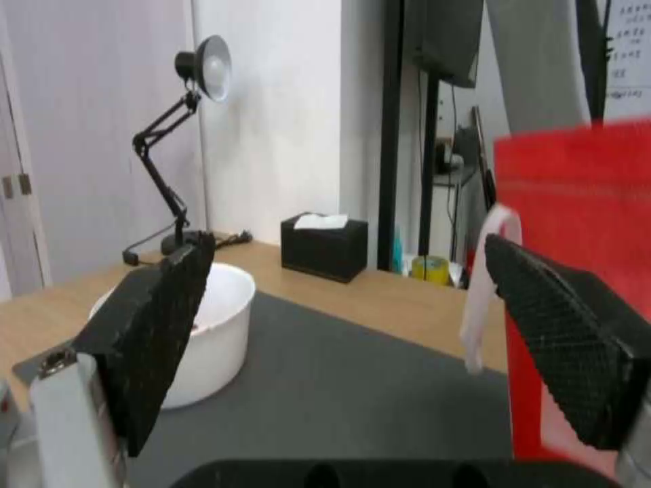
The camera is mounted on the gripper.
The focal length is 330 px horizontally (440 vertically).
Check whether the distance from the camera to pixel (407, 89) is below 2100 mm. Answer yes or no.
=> yes
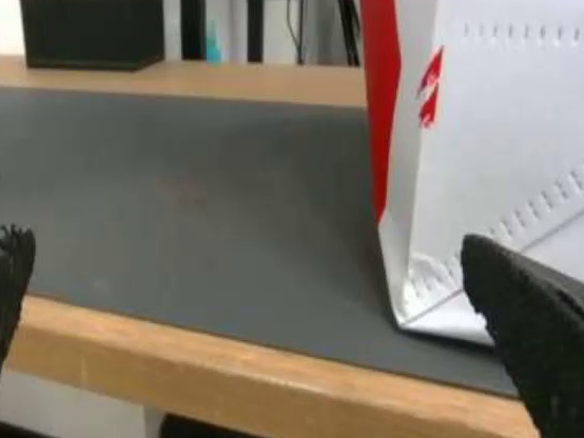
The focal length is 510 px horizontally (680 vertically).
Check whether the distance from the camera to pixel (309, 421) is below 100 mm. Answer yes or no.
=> no
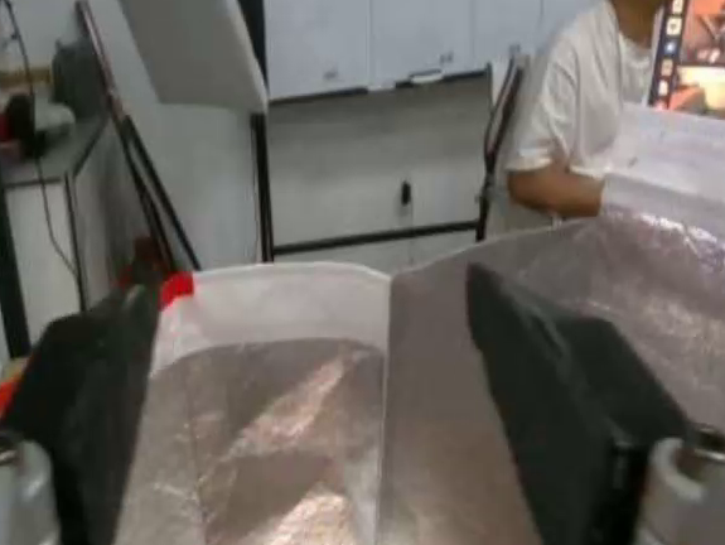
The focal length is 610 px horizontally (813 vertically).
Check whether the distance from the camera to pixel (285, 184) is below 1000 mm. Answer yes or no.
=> no
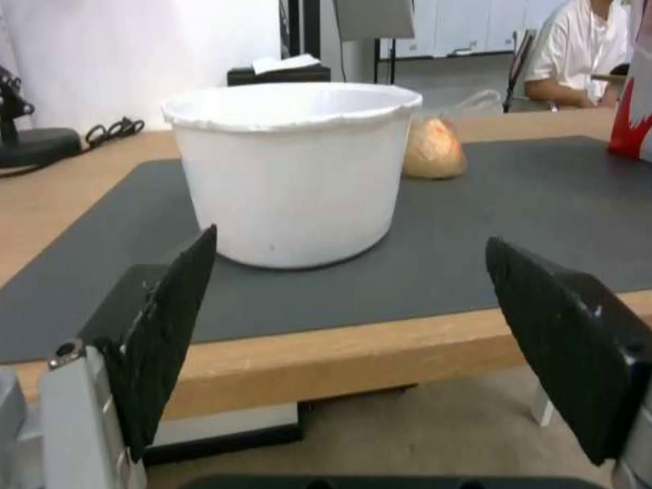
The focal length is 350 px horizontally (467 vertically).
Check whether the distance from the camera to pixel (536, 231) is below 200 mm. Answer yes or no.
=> no
